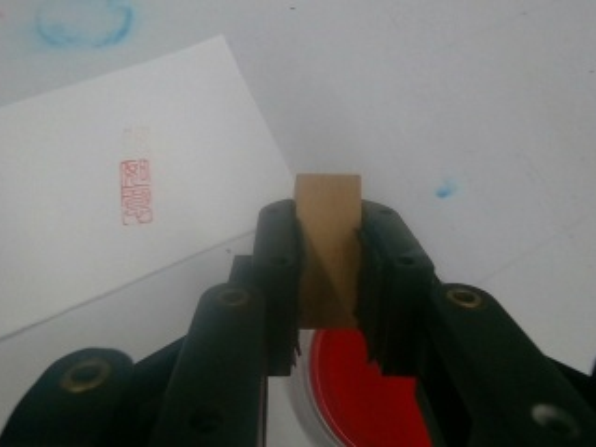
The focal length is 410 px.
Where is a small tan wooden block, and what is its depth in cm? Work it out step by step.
Pixel: (326, 192)
Opposite edges: (327, 176), (327, 326)
Apparent span = 326 - 176 = 150 px
Physical span ≈ 3.6 cm
Distance = focal length * physical span / apparent span = 410 * 3.6 / 150 = 9.8 cm
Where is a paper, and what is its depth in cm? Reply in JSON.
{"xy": [107, 176], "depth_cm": 18.6}
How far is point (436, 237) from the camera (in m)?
0.19
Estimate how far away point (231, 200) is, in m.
0.19
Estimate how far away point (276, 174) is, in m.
0.20
